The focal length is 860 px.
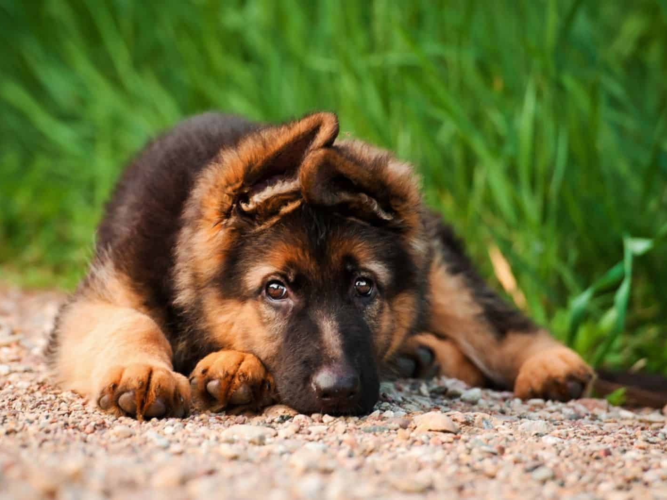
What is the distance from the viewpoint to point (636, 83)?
20.3ft

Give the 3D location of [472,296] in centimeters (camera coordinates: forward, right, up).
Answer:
(481, 78, -26)

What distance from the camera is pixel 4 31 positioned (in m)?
9.00

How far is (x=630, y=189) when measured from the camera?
5.39 m

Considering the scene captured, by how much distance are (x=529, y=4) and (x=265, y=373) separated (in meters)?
3.26

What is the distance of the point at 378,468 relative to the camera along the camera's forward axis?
2554mm

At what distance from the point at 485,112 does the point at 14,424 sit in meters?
3.78

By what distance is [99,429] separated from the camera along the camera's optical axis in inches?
117

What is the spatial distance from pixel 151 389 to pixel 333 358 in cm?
67

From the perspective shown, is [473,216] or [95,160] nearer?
[473,216]

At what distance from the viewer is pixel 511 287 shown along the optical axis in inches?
214

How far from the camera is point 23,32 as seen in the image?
894cm

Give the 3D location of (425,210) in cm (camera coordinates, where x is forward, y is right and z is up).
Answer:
(417, 44, 19)

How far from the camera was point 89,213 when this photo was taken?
7586mm

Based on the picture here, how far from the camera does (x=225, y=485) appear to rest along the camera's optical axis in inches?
88.0

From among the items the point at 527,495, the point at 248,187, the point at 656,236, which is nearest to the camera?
the point at 527,495

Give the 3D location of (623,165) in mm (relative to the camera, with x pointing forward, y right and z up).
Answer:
(5403, 1811, 526)

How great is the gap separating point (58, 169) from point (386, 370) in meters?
5.55

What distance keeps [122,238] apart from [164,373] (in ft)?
3.32

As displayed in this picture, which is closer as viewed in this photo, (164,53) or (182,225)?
(182,225)

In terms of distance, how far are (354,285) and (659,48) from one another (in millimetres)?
3760

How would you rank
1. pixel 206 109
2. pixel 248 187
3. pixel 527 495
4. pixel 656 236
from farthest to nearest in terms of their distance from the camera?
pixel 206 109
pixel 656 236
pixel 248 187
pixel 527 495

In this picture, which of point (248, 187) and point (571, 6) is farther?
point (571, 6)
